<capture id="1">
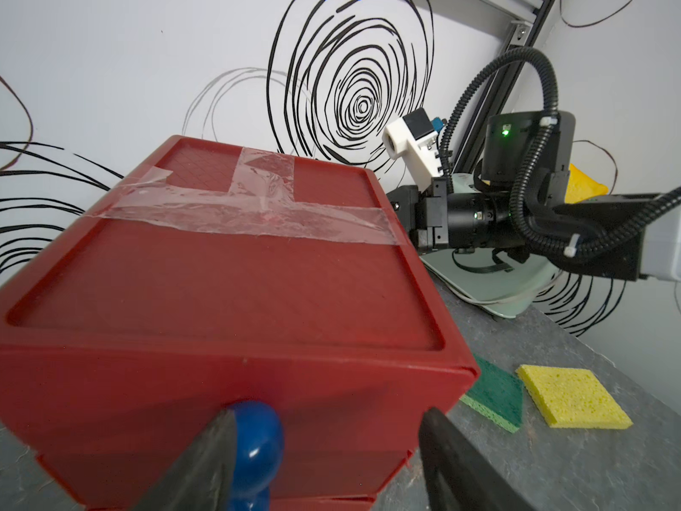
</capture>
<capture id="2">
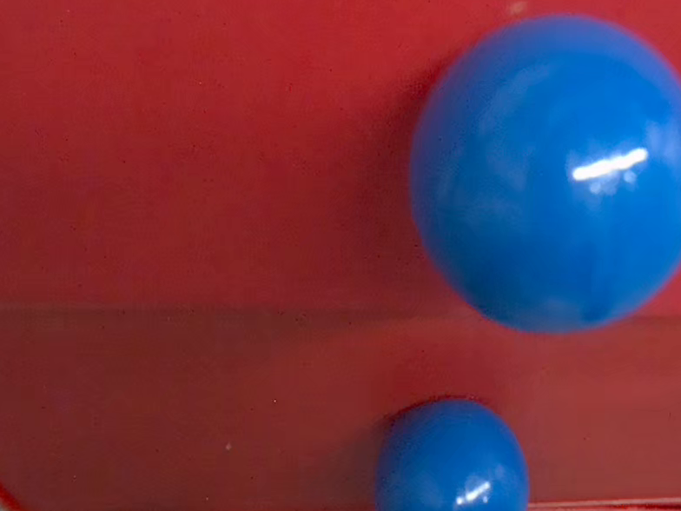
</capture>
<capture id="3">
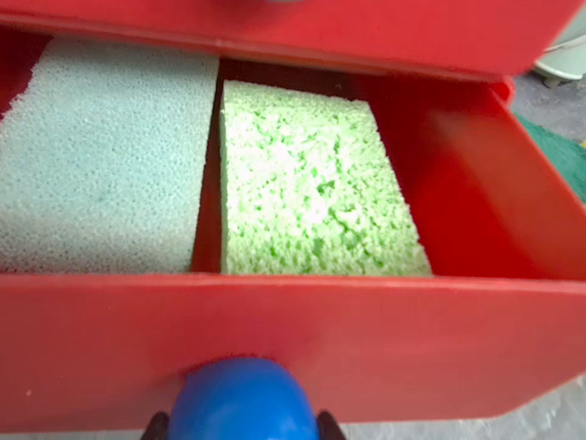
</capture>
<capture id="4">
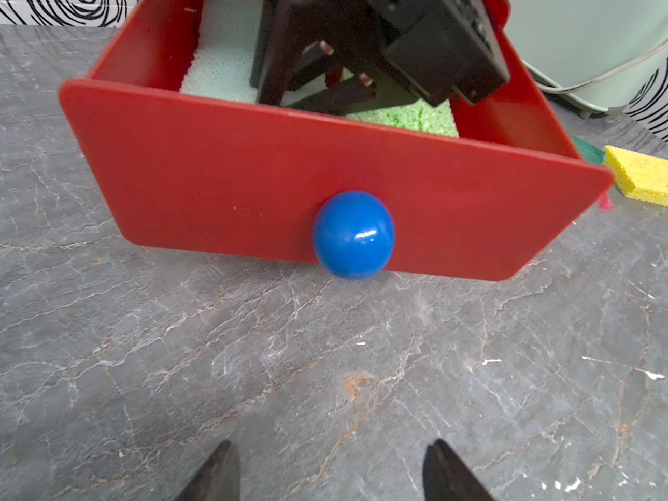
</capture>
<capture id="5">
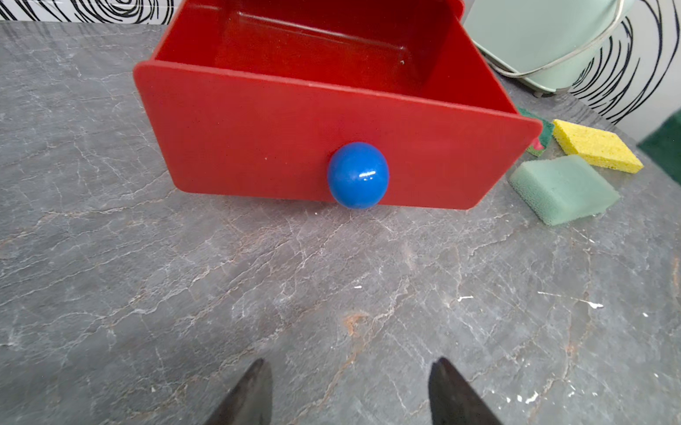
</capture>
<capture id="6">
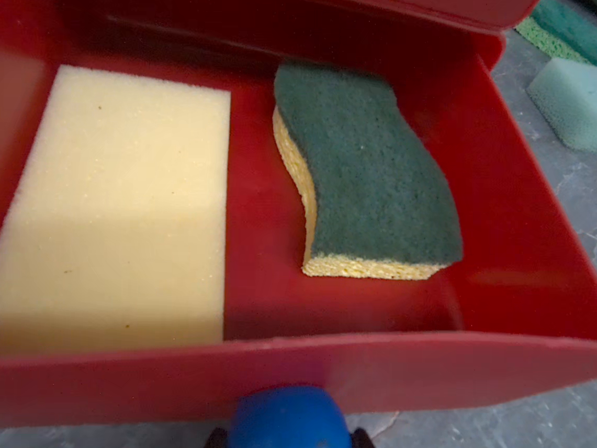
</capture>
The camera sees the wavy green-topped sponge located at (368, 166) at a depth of 0.165 m.
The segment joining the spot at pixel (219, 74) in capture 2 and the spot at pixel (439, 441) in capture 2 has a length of 0.069 m.
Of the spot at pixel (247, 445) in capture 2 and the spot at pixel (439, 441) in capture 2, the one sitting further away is the spot at pixel (247, 445) in capture 2.
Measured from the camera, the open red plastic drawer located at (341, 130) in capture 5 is 0.136 m away.
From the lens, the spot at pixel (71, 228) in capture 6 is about 0.113 m away.
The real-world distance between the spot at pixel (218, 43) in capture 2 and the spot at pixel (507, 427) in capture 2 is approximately 0.089 m.
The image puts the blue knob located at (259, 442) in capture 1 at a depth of 0.098 m.
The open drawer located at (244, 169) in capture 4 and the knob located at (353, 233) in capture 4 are 0.042 m apart.
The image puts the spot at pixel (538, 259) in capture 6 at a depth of 0.129 m.
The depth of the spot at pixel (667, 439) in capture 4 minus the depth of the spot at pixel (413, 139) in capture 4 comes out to 0.121 m.
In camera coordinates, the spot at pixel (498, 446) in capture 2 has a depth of 0.104 m.
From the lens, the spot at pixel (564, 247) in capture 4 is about 0.329 m away.
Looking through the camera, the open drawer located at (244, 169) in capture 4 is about 0.119 m away.
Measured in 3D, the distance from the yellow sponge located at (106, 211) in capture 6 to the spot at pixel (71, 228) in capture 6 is 0.012 m.
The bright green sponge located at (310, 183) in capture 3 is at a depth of 0.147 m.
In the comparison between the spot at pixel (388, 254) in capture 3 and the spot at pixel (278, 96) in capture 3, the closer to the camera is the spot at pixel (388, 254) in capture 3.
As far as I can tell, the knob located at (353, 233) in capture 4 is 0.116 m from the camera.
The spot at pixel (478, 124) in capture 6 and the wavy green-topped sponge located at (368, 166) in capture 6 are 0.051 m apart.
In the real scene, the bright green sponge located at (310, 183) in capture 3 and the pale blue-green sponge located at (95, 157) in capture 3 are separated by 0.073 m, point to point.
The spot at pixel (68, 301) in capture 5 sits 0.184 m from the camera.
